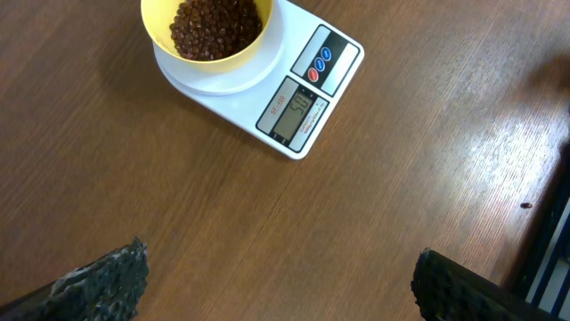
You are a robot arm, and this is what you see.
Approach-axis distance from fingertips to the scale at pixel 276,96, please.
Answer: 23.9 cm
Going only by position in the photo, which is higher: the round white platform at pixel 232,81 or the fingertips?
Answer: the round white platform at pixel 232,81
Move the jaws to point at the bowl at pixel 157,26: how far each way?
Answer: 12.1 cm left, 6.7 cm up
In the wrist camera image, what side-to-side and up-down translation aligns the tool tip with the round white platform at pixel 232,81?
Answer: 5.4 cm left, 1.4 cm up
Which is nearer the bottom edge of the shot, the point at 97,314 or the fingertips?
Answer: the point at 97,314
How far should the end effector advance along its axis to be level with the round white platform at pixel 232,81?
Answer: 23.4 cm
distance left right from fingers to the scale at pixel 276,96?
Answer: 0.9 cm left
